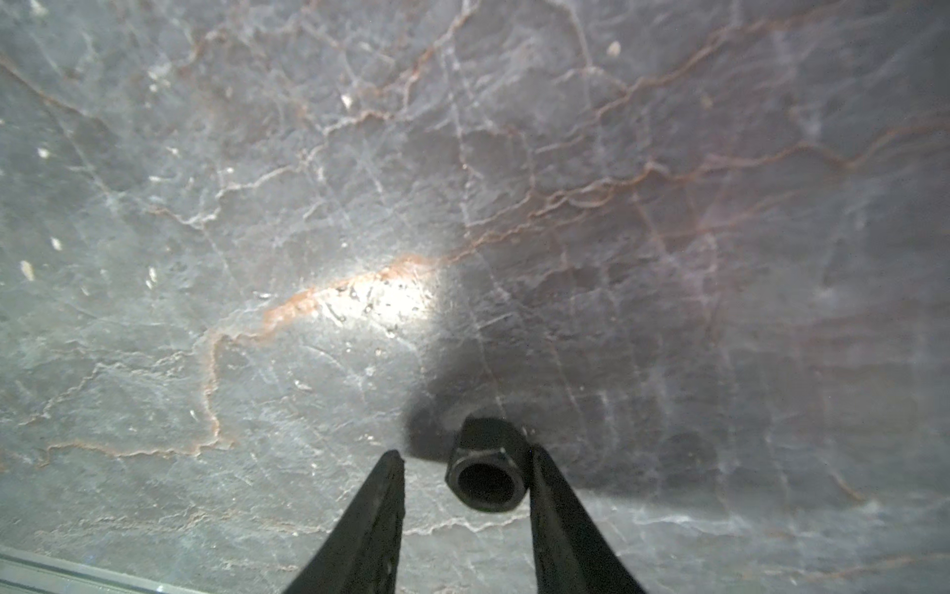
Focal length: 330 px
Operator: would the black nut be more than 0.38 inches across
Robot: Yep
